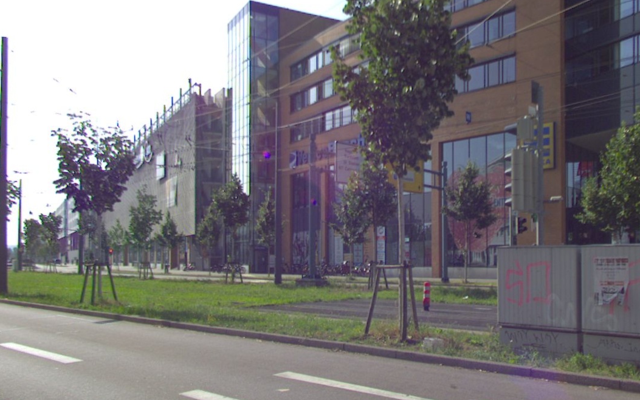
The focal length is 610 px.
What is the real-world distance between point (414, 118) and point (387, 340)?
3.38 metres

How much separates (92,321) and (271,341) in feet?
20.9

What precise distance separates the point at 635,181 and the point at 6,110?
22.9m

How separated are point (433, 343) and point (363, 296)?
52.9ft

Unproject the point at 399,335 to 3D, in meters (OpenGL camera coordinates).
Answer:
(1.27, -2.12, -9.51)

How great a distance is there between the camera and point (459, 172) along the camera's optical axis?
3668 cm

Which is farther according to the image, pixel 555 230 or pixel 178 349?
pixel 555 230

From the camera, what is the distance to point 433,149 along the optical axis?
10.1 m

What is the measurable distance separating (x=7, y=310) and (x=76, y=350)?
981 cm

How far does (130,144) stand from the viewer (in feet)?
62.0

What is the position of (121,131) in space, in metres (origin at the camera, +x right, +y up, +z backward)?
(-5.68, 1.88, -18.03)

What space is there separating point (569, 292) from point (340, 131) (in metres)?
50.8

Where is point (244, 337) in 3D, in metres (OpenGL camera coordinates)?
(-1.30, -2.33, -10.49)

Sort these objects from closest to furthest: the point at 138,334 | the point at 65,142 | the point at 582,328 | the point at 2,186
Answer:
the point at 582,328
the point at 138,334
the point at 65,142
the point at 2,186

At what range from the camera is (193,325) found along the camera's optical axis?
1217 centimetres

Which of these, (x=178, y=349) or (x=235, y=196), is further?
(x=235, y=196)

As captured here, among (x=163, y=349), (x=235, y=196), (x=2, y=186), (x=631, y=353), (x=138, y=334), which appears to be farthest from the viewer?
(x=235, y=196)

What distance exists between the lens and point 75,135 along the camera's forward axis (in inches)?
740

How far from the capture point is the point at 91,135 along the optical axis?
18.0 meters

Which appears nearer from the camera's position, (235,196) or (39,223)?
(235,196)

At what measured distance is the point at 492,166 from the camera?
43.7m

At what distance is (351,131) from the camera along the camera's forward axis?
185 ft

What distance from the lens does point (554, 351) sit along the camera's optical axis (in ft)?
25.0
